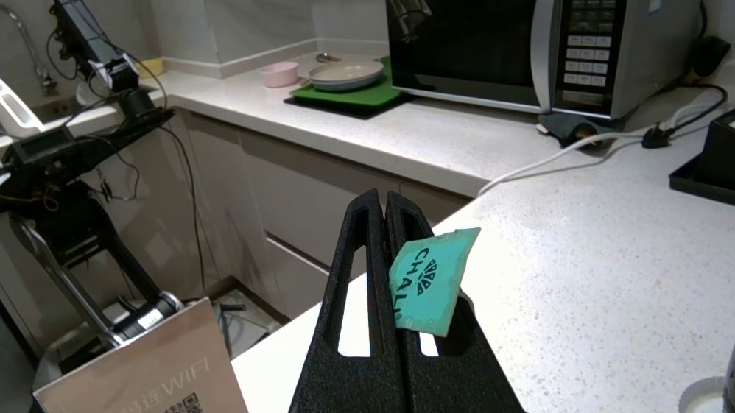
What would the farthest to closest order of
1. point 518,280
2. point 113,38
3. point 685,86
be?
point 113,38
point 685,86
point 518,280

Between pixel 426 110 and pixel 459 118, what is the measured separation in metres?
0.091

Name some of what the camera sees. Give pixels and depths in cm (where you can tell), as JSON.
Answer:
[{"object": "teal printed paper tag", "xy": [433, 277]}, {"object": "WiFi sign", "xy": [149, 396], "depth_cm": 26.5}]

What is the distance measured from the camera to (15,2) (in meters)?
1.550

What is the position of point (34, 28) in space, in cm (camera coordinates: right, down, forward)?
(-113.8, -60.8, 160.3)

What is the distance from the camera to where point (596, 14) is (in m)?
0.752

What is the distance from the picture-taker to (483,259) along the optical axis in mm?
560

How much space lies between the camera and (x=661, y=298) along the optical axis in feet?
1.570

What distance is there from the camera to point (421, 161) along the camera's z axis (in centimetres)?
82.2

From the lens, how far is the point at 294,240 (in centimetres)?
132.0

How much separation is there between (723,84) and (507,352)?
0.836 m

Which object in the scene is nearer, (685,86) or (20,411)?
(685,86)

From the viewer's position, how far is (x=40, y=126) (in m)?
1.066

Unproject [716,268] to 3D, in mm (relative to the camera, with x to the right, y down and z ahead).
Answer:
(361, 65, 510)

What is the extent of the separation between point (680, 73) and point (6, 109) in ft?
4.688

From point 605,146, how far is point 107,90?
117.8cm

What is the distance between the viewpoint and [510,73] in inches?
34.95

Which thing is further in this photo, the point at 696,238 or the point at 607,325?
the point at 696,238
